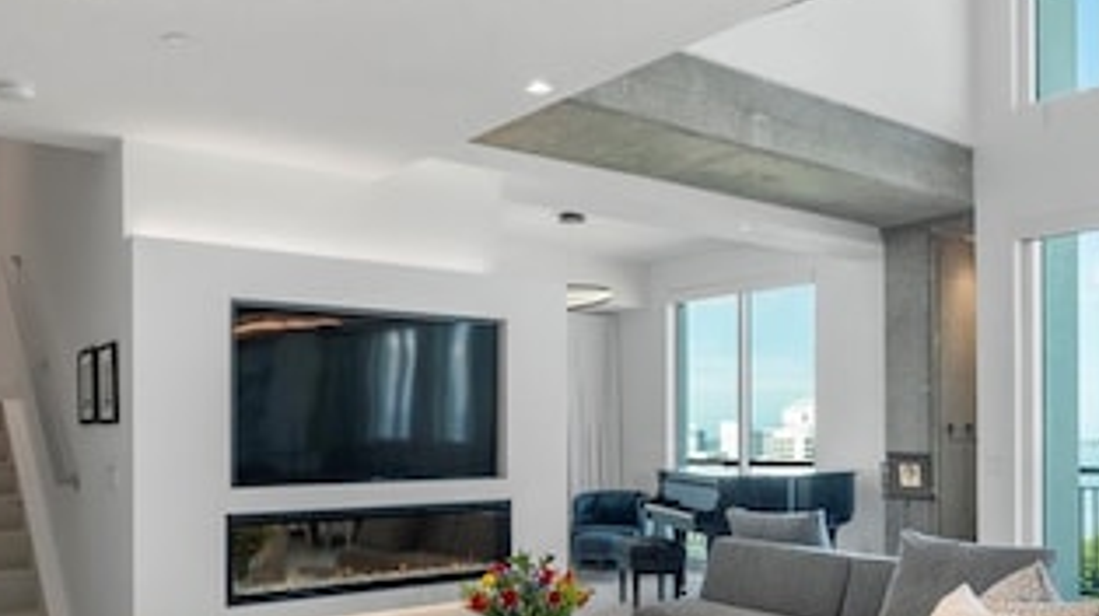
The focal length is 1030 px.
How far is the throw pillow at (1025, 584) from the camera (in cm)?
299.8
